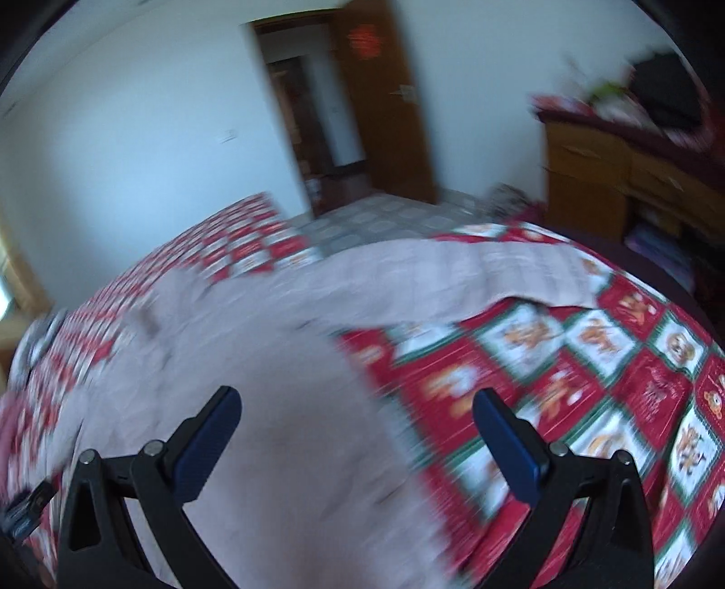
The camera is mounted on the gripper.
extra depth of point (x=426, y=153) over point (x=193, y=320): 141.9cm
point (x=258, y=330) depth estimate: 31.4cm
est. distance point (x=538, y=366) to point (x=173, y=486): 25.6cm
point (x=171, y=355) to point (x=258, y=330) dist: 16.5cm
